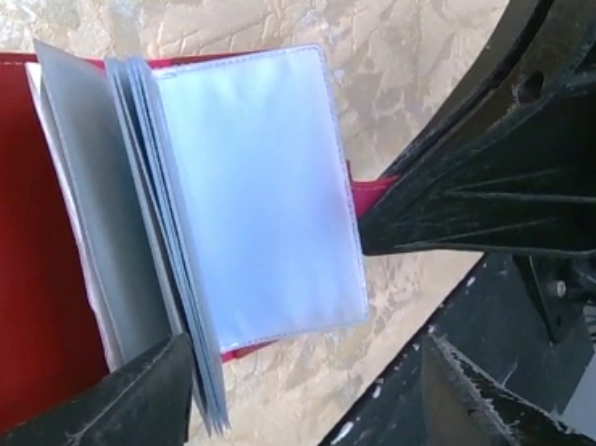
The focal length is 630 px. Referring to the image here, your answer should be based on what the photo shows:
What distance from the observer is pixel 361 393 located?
10.49 inches

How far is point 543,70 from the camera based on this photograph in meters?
0.161

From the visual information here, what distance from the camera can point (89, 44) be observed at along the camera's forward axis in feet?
0.638

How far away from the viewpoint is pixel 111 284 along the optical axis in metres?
0.140

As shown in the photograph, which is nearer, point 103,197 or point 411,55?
point 103,197

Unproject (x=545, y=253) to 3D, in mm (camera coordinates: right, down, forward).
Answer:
(81, 10, 200)

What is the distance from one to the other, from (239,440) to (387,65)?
0.177m

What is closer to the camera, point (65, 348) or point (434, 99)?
point (65, 348)

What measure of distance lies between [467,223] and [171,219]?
10.1 centimetres

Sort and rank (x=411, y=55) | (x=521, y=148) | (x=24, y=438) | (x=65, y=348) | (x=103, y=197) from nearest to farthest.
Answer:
(x=24, y=438)
(x=103, y=197)
(x=65, y=348)
(x=521, y=148)
(x=411, y=55)

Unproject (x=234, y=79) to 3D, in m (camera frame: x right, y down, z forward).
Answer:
(-0.019, -0.043, 0.192)

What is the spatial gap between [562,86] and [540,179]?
0.038m

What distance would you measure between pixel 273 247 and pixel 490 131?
7.5 cm

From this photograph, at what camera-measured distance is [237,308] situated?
0.659 ft

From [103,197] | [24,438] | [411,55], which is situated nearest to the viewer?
[24,438]

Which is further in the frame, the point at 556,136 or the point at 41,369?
the point at 556,136

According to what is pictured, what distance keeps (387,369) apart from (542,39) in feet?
0.543

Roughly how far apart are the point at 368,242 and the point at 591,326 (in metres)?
0.274

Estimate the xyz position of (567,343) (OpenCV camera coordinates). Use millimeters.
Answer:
(172, 77, 386)

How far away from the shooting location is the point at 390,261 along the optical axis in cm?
28.5

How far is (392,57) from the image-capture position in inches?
11.58

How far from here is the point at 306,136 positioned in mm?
198

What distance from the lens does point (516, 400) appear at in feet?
0.325
